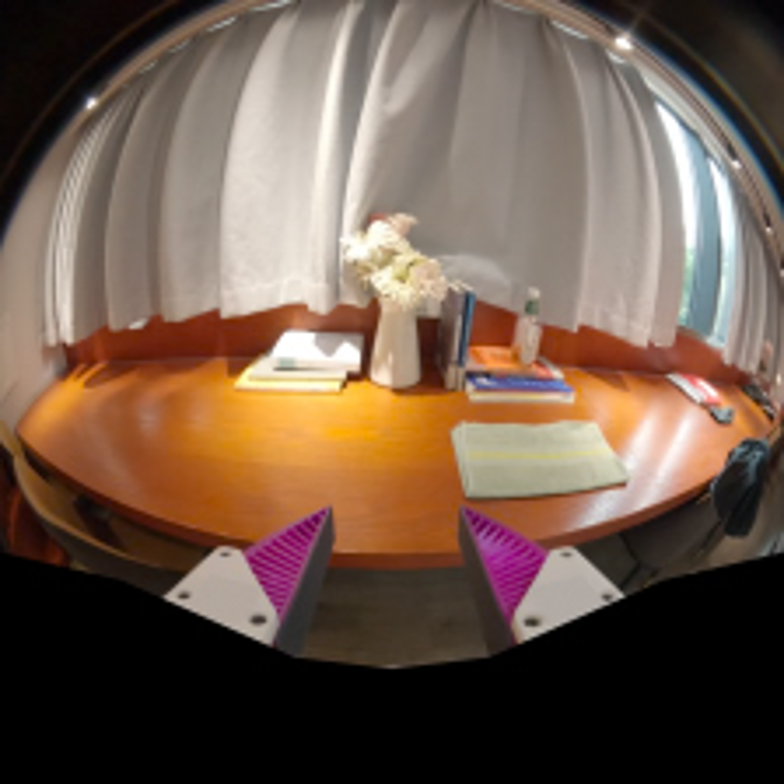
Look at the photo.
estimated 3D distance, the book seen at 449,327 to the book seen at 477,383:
14.9 centimeters
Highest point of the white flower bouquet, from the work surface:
37.6 centimeters
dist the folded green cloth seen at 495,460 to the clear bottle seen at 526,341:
34.7 centimeters
